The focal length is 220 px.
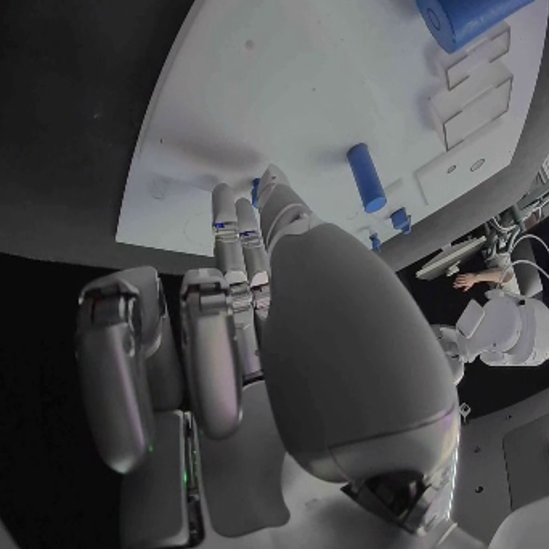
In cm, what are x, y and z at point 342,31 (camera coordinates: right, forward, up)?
(3.0, 7.3, 9.3)

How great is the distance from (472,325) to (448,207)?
17.8 cm

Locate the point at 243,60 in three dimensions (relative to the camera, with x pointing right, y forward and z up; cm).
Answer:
(-1.6, 7.6, 7.5)

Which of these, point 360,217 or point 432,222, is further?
point 432,222

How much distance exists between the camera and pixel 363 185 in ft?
0.407

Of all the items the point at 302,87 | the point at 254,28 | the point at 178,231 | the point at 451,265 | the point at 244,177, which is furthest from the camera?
the point at 451,265

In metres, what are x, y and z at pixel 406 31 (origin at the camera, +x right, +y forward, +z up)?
(0.068, 0.070, 0.104)

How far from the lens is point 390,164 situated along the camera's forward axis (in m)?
0.166

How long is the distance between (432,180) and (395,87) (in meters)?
0.143

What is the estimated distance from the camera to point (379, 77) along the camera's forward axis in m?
0.096

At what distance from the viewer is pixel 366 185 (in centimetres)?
12.3

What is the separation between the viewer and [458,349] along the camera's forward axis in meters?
0.261

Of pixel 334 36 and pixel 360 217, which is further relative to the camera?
pixel 360 217

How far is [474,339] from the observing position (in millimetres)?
233

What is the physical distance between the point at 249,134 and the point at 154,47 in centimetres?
6.3

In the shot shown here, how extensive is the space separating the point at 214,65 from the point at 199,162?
0.051m

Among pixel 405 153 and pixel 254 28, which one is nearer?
pixel 254 28

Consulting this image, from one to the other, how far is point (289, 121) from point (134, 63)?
0.287 ft

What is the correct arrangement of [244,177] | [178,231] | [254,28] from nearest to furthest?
[254,28] → [244,177] → [178,231]

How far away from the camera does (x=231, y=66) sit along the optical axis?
0.253 feet

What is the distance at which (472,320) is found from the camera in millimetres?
235

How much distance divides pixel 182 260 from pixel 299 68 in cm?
21.2

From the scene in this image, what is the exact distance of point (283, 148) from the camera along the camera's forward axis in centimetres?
12.4
